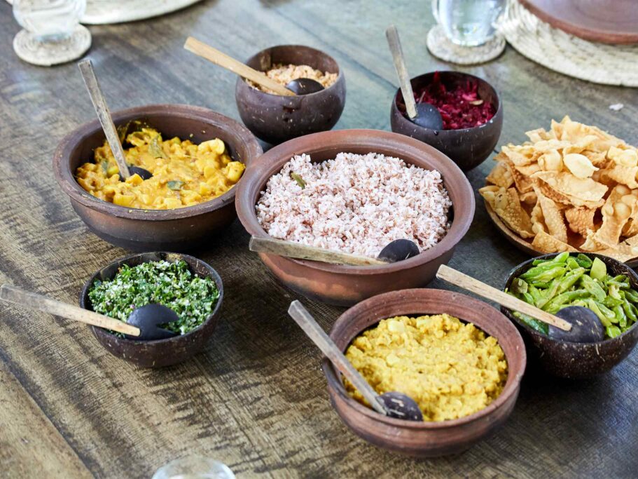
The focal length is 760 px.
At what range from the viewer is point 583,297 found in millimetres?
2162

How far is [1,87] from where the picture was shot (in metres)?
3.58

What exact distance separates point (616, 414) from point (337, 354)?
2.70 ft

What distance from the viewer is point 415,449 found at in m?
1.81

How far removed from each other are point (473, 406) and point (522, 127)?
5.62 ft

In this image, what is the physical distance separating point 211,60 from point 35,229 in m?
0.90

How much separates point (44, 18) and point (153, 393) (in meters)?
2.30

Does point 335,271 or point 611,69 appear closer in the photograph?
point 335,271

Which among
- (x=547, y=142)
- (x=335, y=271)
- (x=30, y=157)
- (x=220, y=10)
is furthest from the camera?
(x=220, y=10)

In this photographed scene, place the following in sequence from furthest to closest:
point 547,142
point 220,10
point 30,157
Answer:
1. point 220,10
2. point 30,157
3. point 547,142

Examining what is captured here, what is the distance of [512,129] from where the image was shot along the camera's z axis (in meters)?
3.23

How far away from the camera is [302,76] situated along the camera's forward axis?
3120 mm

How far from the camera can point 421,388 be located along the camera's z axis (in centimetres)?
190

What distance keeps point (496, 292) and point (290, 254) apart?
58cm

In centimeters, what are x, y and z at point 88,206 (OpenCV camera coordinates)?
(-74, -11, 245)

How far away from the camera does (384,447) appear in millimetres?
1854

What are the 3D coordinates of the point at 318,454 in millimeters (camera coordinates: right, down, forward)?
(-2, 566, 1999)

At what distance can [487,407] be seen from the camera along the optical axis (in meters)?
1.82

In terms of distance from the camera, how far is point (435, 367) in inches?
77.5

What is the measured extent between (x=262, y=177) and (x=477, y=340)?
35.1 inches

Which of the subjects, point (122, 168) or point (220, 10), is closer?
point (122, 168)

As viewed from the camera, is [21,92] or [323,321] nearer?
[323,321]

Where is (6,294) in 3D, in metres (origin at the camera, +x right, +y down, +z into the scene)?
(-0.84, 0.15, 2.05)
